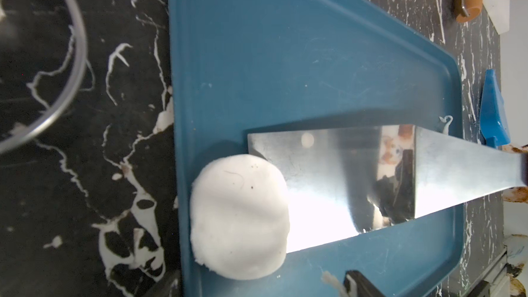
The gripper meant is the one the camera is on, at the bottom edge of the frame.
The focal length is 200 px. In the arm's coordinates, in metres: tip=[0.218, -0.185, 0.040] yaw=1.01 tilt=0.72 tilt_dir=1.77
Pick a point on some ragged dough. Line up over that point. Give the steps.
Ragged dough: pixel (239, 196)
Going straight down, the gripper lands at: (258, 274)
Error right in the picture ~ -0.010 m
Error up in the picture ~ 0.038 m
Picture right, in the arm's axes = (cos(yaw), sin(yaw)) = (cos(1.01), sin(1.01)) = (0.532, 0.847)
Picture up, in the arm's axes = (-sin(yaw), cos(yaw)) = (-0.847, 0.532)
Move = error right * picture right + error up * picture up = -0.010 * (0.532, 0.847) + 0.038 * (-0.847, 0.532) = (-0.038, 0.012) m
Target = tip + move = (0.218, -0.185) + (-0.038, 0.012) = (0.180, -0.173) m
Length of the move = sqrt((-0.038)**2 + 0.012**2) = 0.040 m
Already lined up (within 0.02 m)? 0.040 >= 0.02, so no
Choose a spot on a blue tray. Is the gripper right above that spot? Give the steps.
Blue tray: pixel (276, 60)
Going straight down, the gripper lands at: (258, 274)
Error right in the picture ~ 0.023 m
Error up in the picture ~ 0.116 m
Picture right, in the arm's axes = (cos(yaw), sin(yaw)) = (cos(1.01), sin(1.01)) = (0.532, 0.847)
Picture up, in the arm's axes = (-sin(yaw), cos(yaw)) = (-0.847, 0.532)
Move = error right * picture right + error up * picture up = 0.023 * (0.532, 0.847) + 0.116 * (-0.847, 0.532) = (-0.086, 0.081) m
Target = tip + move = (0.218, -0.185) + (-0.086, 0.081) = (0.132, -0.104) m
Length of the move = sqrt((-0.086)**2 + 0.081**2) = 0.118 m
Lined up (within 0.02 m)? 0.118 >= 0.02, so no
